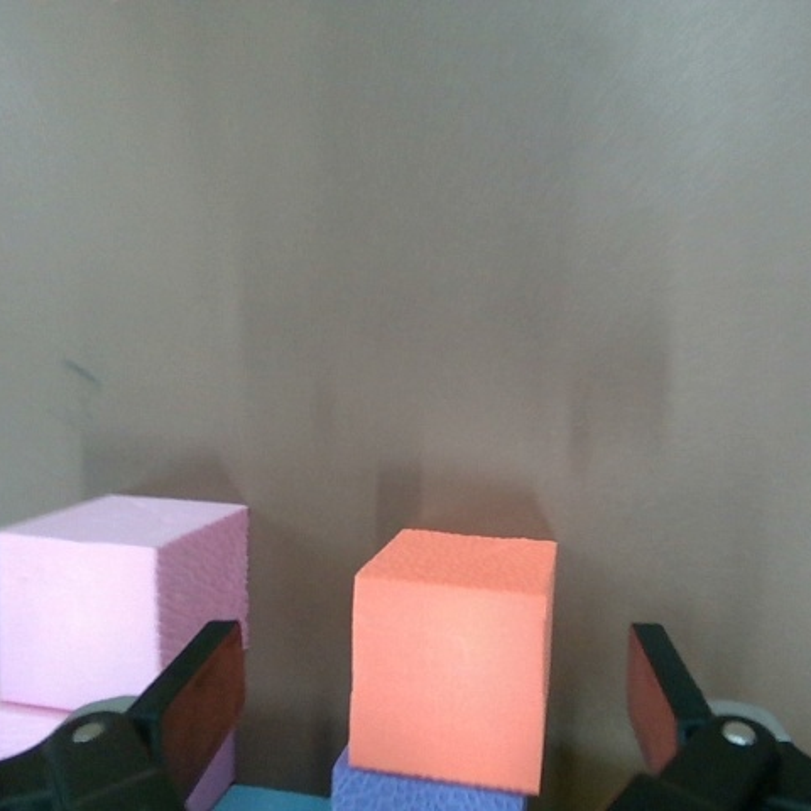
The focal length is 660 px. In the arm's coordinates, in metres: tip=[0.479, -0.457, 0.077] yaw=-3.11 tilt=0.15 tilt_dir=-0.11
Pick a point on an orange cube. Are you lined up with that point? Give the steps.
Orange cube: at (450, 656)
Going straight down, the gripper lands at: (453, 623)
Offset right in the image ≈ -0.001 m
Offset up in the image ≈ -0.010 m
Image right, in the arm's axes = (cos(yaw), sin(yaw)) = (cos(-3.11), sin(-3.11)) = (-1.000, -0.032)
Image up, in the arm's axes = (-sin(yaw), cos(yaw)) = (0.032, -1.000)
Move = offset right * image right + offset up * image up = -0.001 * (-1.000, -0.032) + (-0.010) * (0.032, -1.000) = (0.001, 0.010) m
Target = tip + move = (0.479, -0.457) + (0.001, 0.010) = (0.480, -0.447) m
Length of the move = sqrt(0.001^2 + 0.010^2) = 0.010 m
Lined up (within 0.02 m)? 0.010 < 0.02, so yes
